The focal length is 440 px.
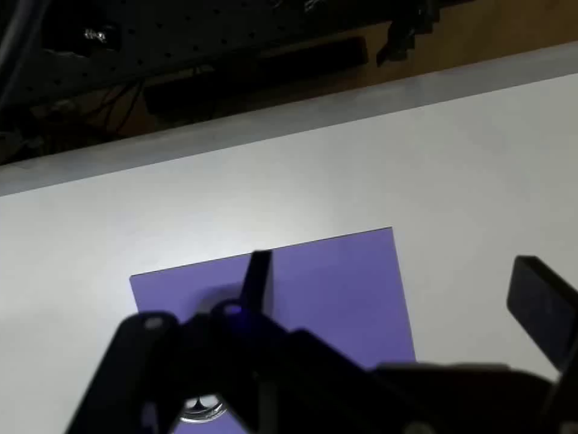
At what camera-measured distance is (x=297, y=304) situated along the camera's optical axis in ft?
1.807

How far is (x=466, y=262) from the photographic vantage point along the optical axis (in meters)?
0.534

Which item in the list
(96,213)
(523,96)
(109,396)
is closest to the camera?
(109,396)

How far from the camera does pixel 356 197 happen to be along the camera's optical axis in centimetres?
52.4

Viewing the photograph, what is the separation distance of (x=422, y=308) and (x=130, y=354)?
501 millimetres

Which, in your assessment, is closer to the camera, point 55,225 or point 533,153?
point 533,153

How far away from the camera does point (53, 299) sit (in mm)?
563

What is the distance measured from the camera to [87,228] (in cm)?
54.3

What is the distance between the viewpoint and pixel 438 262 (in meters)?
0.535

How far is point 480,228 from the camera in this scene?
52.6 cm

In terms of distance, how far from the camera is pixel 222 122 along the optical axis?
538 mm

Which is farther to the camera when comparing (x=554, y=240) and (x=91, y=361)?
(x=91, y=361)

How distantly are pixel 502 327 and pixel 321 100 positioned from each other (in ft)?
1.198

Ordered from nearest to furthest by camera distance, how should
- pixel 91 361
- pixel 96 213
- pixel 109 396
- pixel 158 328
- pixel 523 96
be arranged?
pixel 109 396 < pixel 158 328 < pixel 523 96 < pixel 96 213 < pixel 91 361

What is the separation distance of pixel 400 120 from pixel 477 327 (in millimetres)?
278

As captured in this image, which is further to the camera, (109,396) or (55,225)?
(55,225)

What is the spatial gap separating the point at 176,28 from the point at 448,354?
0.553 metres

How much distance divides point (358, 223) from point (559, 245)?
9.79 inches

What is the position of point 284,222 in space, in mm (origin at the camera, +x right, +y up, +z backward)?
(-5, -6, -533)

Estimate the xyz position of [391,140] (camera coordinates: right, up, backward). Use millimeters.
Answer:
(119, 90, -510)

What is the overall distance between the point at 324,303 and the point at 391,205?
5.79 inches

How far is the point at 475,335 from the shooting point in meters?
0.552

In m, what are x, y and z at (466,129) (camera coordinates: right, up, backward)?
(0.207, 0.101, -0.505)
